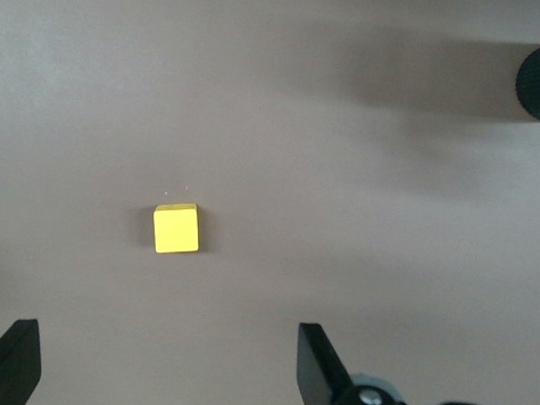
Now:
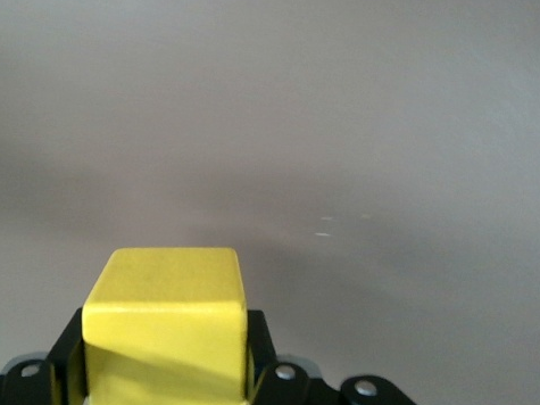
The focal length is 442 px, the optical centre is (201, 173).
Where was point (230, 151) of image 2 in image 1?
[107, 169]
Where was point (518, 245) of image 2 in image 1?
[271, 189]
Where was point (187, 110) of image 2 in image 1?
[80, 152]
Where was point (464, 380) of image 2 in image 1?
[268, 274]
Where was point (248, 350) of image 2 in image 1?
on the gripper
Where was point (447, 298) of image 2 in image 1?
[243, 227]
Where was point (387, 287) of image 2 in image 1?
[209, 227]
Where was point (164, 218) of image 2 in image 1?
[79, 213]
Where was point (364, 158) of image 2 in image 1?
[177, 159]
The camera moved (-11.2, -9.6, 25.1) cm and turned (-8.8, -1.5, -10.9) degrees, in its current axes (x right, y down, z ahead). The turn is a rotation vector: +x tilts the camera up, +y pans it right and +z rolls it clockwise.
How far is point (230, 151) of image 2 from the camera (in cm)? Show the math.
Match in image 1: (107, 169)
Lens distortion: small
Without the rotation = (107, 169) rotated by (8.8, 1.5, 10.9) degrees = (127, 84)
Shift in x = 127 - 230 = -103 px
Pixels from centre = 127 - 201 = -74 px
Depth = (focal length * move right - pixels from centre * move ahead) / shift = (442 * (-11.2) - (-74) * 25.1) / (-103) = (-4950.4 - (-1857.4)) / (-103) = -3093 / (-103) = 30.0 cm
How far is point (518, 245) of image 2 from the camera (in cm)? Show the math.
Match in image 1: (271, 189)
Lens distortion: small
Without the rotation = (271, 189) rotated by (8.8, 1.5, 10.9) degrees = (285, 135)
Shift in x = 285 - 518 = -233 px
Pixels from centre = 285 - 201 = 84 px
Depth = (focal length * move right - pixels from centre * move ahead) / shift = (442 * (-11.2) - 84 * 25.1) / (-233) = (-4950.4 - 2108.4) / (-233) = -7058.8 / (-233) = 30.3 cm
